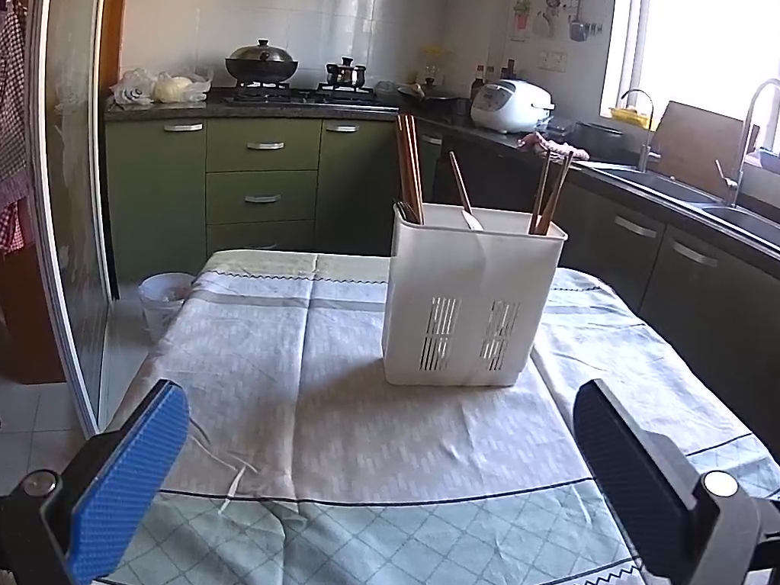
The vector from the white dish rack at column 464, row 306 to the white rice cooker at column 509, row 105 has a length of 148.7cm.
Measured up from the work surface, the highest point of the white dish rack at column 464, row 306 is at 15.4cm.
